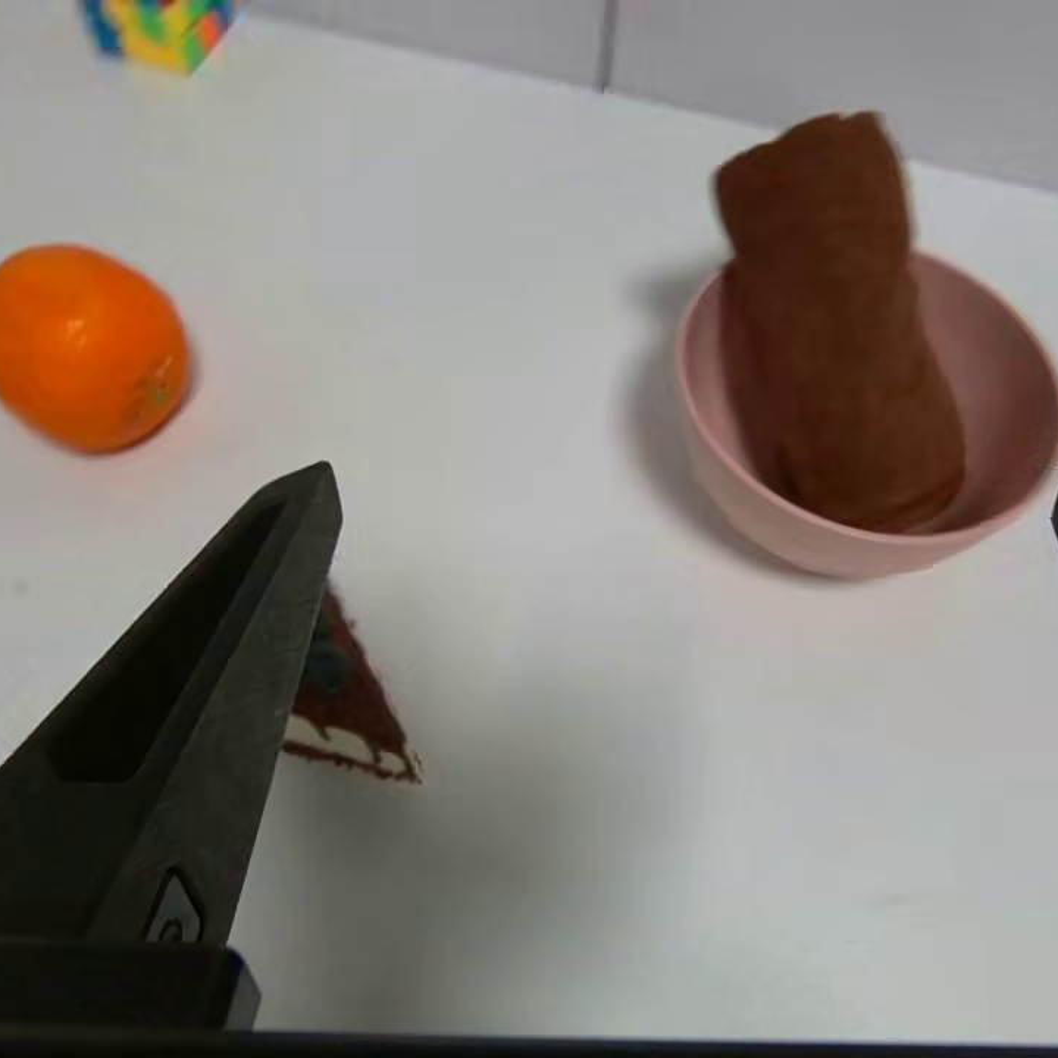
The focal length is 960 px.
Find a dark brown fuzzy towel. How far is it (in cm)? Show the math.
Pixel: (848, 416)
Edges: (748, 349), (916, 311)
Apparent size = √((916 − 748)² + (349 − 311)²) = 172 px
True size ≈ 6.2 cm
Depth = focal length × true size / apparent size = 960 × 6.2 / 172 = 34.6 cm
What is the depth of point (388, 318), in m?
0.45
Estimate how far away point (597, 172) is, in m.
0.52
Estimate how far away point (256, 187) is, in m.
0.49
